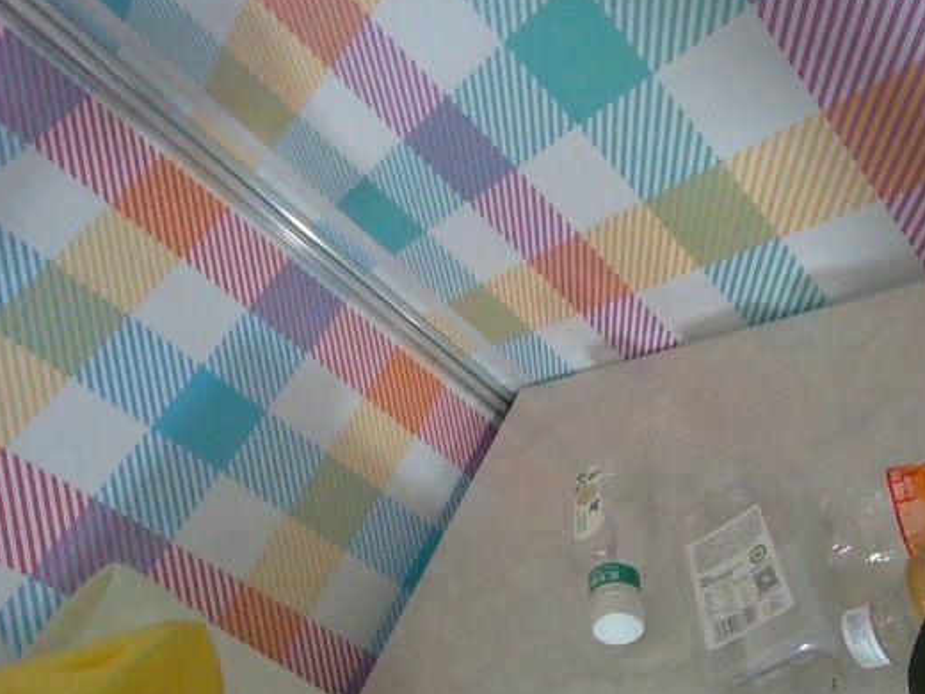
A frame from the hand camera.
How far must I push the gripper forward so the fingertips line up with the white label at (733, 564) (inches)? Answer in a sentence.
The remaining forward travel before the fingers are even with the white label at (733, 564) is 11.1 inches.
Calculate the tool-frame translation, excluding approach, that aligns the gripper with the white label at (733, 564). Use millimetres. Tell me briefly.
Shift 111 millimetres right and 222 millimetres down.
